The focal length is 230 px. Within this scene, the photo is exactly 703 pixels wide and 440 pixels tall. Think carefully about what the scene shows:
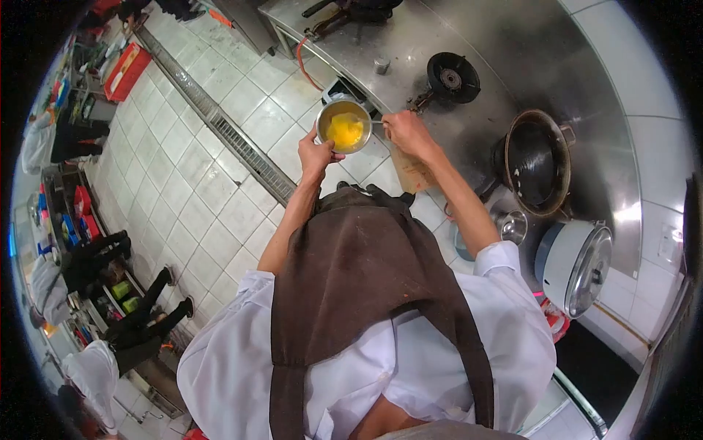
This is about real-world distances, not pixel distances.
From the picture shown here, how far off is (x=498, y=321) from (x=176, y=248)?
85.13 inches

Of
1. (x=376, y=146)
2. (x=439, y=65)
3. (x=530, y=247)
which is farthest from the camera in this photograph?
(x=376, y=146)

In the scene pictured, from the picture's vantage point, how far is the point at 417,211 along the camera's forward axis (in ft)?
5.00

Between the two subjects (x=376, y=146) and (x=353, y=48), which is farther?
(x=376, y=146)

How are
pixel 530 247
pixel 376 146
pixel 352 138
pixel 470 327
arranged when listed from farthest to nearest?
pixel 376 146, pixel 530 247, pixel 352 138, pixel 470 327

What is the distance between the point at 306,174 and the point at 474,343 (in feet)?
1.33

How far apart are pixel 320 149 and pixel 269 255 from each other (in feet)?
0.78

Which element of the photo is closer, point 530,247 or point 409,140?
point 409,140

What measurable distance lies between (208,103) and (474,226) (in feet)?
5.99

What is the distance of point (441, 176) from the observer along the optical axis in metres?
0.40

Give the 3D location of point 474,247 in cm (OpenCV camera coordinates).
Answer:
(23.8, 3.9, 41.3)

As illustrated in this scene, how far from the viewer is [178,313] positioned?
1.62 metres

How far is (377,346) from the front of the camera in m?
0.18

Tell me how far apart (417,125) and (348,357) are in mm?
402

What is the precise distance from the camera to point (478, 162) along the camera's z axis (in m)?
0.83

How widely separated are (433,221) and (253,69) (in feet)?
5.63

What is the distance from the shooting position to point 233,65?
1.17m

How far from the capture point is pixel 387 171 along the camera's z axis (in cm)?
145.5

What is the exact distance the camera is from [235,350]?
159 mm

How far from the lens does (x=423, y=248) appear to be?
32.5 centimetres

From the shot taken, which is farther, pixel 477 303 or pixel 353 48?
pixel 353 48

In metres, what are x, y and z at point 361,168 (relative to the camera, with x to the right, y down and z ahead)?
(0.031, -0.393, 1.452)

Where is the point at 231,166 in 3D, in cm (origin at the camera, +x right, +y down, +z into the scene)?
(-89.6, -44.1, 139.2)
